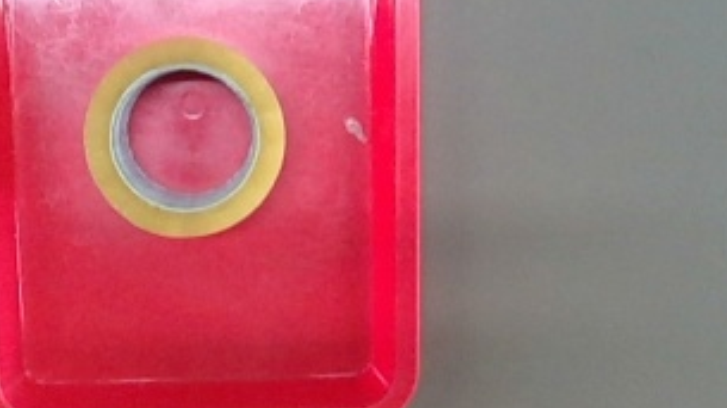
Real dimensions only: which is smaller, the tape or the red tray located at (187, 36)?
The tape.
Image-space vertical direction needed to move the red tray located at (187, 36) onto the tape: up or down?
Down.
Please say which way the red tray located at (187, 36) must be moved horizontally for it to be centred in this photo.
Right.
